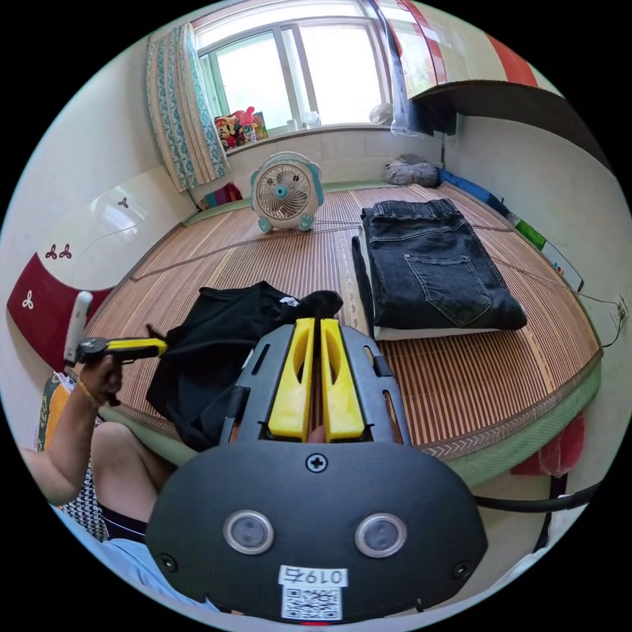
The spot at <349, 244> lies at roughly 593 millimetres from the camera.
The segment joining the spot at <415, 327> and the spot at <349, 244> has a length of 428 millimetres.
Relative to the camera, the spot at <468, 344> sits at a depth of 307 millimetres.
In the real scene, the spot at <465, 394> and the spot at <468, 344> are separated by 111 millimetres, point to point.
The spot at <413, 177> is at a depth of 1015 millimetres.
